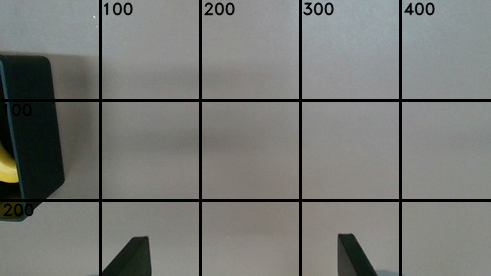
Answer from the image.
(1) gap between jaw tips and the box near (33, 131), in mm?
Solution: 447 mm
